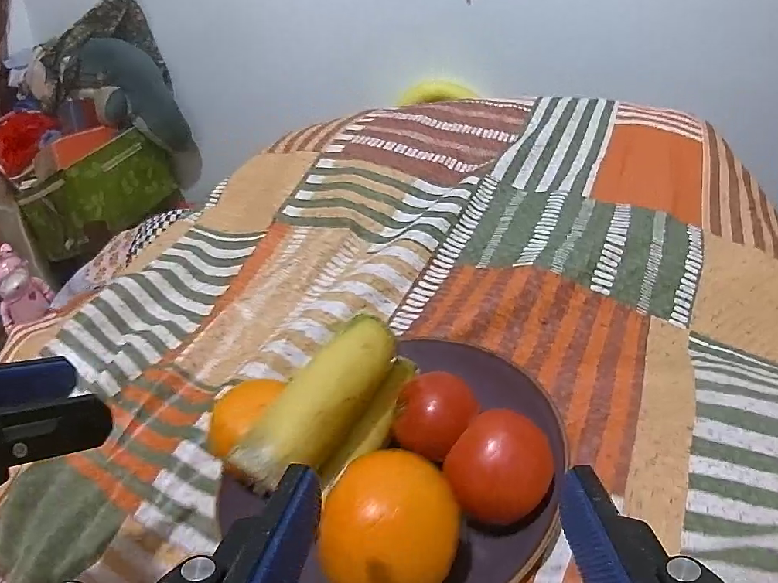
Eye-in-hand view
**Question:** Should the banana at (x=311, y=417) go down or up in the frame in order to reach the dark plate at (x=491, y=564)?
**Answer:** Down

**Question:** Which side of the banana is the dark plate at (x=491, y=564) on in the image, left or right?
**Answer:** Right

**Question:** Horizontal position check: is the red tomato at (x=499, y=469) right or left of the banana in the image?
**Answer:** Right

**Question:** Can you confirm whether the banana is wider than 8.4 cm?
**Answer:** No

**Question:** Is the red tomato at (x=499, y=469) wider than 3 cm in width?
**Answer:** Yes

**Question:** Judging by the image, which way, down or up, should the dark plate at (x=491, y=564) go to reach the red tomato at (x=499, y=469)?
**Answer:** Up

